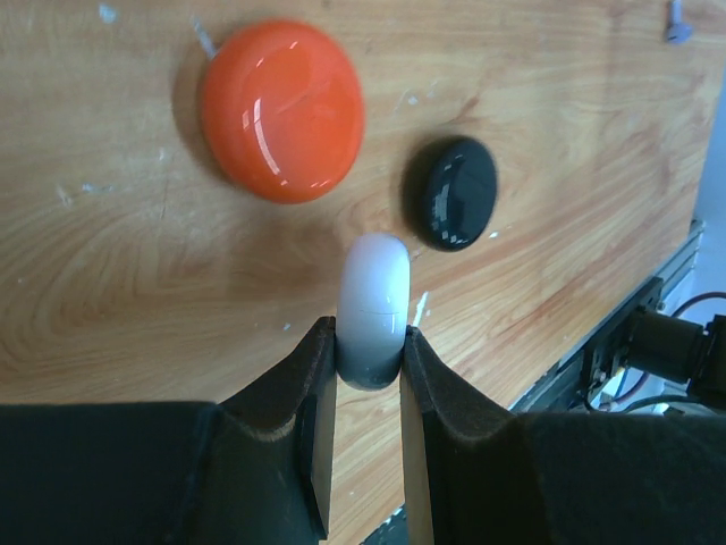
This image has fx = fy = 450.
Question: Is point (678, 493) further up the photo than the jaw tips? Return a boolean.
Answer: False.

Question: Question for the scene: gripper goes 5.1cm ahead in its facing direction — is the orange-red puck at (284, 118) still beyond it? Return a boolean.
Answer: False

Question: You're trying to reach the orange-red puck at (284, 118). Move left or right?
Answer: That's left.

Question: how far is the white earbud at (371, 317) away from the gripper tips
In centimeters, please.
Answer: Estimated at 3.5cm.

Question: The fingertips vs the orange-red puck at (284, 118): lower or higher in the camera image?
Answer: The fingertips are lower in the camera image.

